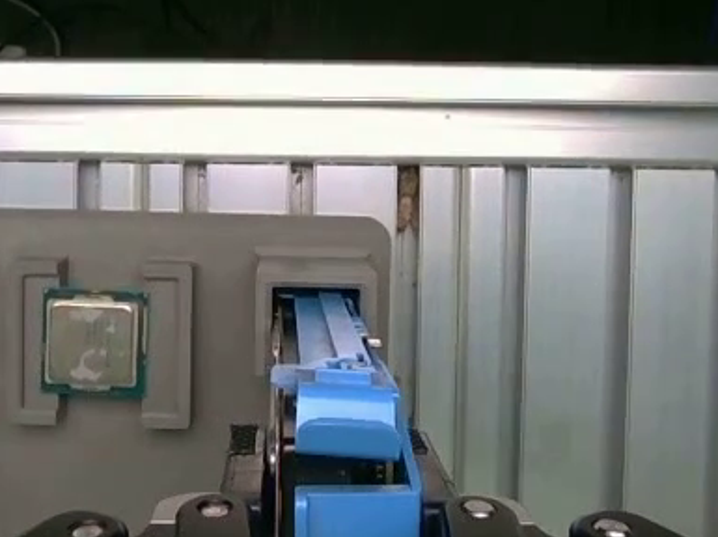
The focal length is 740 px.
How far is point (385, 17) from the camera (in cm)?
109.3
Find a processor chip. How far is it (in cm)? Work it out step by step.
Pixel: (96, 332)
Edge pixels: (43, 340), (143, 344)
Size in pixels = sqrt((143 - 43)^2 + (344 - 340)^2) = 100 px
Real size ≈ 3.5 cm
Depth = focal length * real size / size in pixels = 740 * 3.5 / 100 = 25.9 cm
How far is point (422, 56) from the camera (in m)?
1.095
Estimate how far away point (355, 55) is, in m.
1.096
